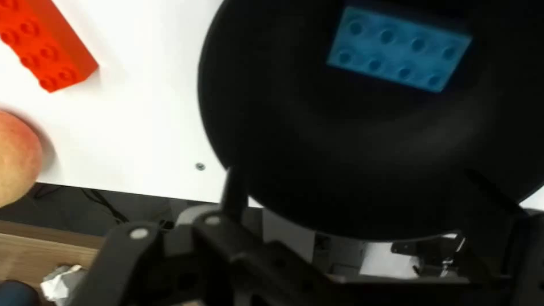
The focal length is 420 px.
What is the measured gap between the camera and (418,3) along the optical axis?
210 mm

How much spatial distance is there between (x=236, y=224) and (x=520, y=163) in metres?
0.163

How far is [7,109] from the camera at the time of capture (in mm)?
316

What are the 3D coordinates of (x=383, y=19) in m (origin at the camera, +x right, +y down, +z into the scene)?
(0.051, -0.061, 0.192)

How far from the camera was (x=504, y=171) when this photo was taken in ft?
0.709

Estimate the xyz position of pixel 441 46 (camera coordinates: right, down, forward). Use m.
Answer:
(0.080, -0.050, 0.199)

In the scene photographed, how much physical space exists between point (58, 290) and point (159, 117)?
410 mm

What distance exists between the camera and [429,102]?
0.246 meters

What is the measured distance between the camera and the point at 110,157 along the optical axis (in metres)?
0.331

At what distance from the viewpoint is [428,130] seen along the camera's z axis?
0.252m

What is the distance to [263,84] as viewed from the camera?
241 millimetres

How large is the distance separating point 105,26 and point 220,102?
99mm

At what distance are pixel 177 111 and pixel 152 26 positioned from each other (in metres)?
0.061

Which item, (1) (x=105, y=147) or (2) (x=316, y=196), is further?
(1) (x=105, y=147)

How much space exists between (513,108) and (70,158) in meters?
0.313

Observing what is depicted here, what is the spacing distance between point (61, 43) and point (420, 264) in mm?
862

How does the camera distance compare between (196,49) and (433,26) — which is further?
(196,49)

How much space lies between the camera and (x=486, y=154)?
0.226 meters

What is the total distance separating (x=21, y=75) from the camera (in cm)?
29.3

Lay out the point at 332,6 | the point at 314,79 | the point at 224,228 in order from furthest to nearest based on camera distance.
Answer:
the point at 314,79 > the point at 332,6 > the point at 224,228

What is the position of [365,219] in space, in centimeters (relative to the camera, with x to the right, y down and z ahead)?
(5.5, 3.9, 24.6)

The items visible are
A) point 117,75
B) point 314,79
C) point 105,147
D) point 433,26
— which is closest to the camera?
point 433,26

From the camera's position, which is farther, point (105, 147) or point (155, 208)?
point (155, 208)
